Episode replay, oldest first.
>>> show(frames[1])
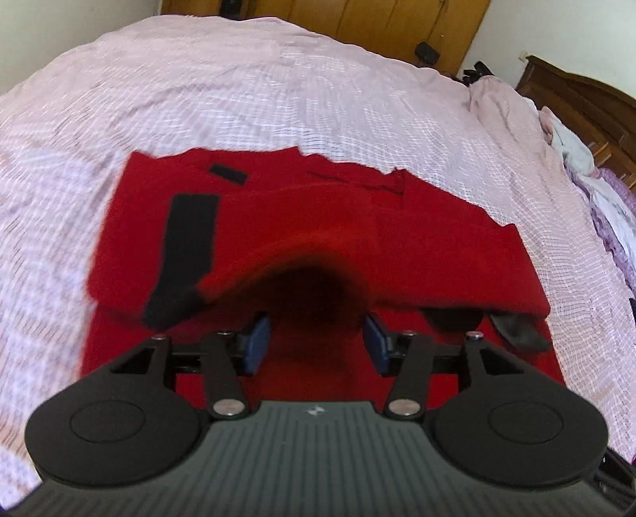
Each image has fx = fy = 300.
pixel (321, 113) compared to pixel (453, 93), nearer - pixel (321, 113)
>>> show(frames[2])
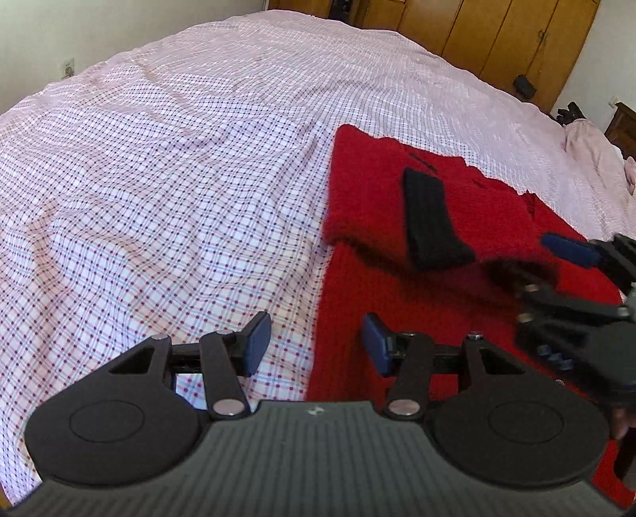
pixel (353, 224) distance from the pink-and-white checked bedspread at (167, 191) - 16 centimeters
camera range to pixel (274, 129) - 30 centimeters
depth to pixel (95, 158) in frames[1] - 24 centimeters
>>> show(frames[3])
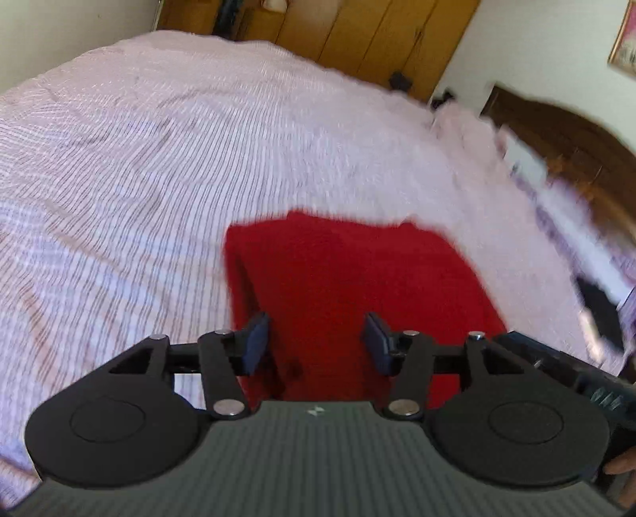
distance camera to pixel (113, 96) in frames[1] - 34 centimeters
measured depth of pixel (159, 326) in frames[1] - 15 centimeters
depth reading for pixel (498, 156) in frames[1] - 58 centimeters
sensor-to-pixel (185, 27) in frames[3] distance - 227 centimeters
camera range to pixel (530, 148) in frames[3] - 135 centimeters
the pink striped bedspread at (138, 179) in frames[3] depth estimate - 30 centimeters
